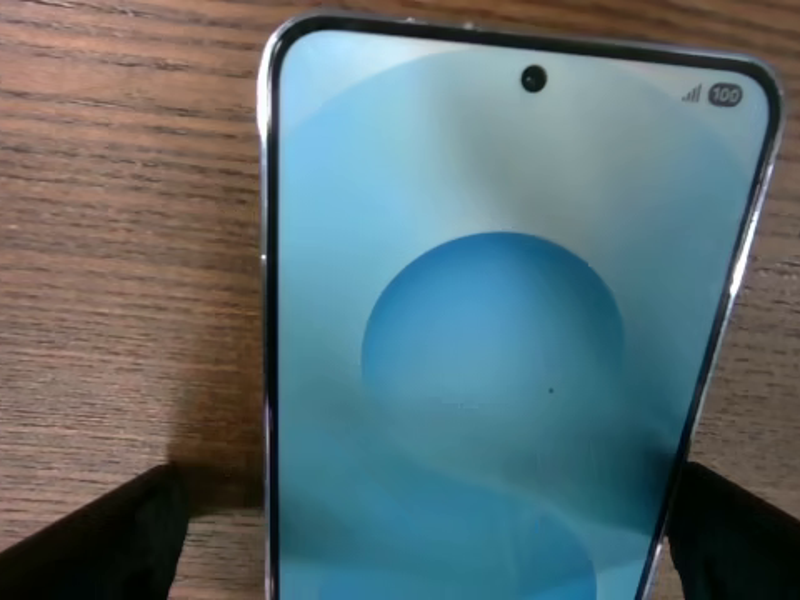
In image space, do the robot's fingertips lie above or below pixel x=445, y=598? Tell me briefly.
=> In the picture, the robot's fingertips are above pixel x=445, y=598.
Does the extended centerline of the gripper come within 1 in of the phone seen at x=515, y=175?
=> No.
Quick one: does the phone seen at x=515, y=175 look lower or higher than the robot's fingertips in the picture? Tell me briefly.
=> In the picture, the phone seen at x=515, y=175 appears higher than the robot's fingertips.
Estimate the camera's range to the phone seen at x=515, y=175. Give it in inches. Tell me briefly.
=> About 2.9 in from the camera.
